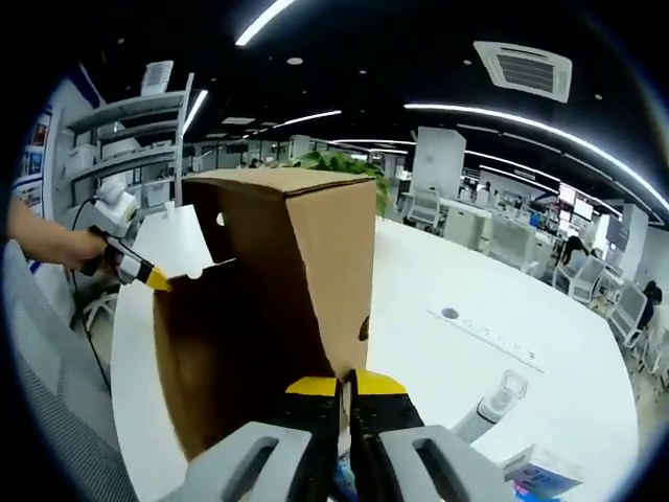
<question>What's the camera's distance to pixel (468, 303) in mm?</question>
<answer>~466 millimeters</answer>
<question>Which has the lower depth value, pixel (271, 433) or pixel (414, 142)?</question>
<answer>pixel (271, 433)</answer>
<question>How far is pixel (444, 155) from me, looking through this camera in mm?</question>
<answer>~4598 millimeters</answer>
